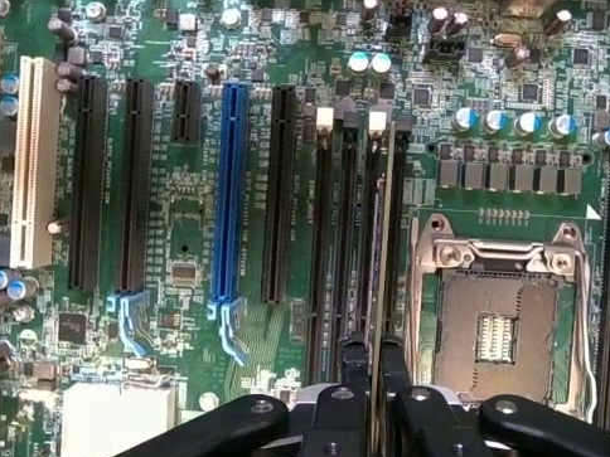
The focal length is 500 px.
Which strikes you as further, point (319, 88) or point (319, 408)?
point (319, 88)

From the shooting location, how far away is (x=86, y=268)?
0.685 feet

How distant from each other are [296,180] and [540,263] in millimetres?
108

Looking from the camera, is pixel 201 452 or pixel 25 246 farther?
pixel 25 246

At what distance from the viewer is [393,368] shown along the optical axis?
13.5 cm

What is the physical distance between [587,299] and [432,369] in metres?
0.072

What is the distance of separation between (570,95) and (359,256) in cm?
11.3

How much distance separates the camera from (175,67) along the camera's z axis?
0.698ft

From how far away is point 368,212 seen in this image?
20.7 cm

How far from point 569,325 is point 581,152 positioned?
74mm

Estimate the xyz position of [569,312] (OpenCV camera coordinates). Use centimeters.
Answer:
(11.2, 3.6, 20.5)

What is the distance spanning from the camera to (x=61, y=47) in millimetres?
213

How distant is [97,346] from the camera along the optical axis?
0.219 m

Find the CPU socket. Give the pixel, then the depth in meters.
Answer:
[503, 331], 0.206 meters

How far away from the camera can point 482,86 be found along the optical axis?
20.4 centimetres

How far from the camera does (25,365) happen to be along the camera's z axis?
0.221m

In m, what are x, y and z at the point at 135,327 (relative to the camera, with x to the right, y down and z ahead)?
(-0.071, 0.042, 0.212)
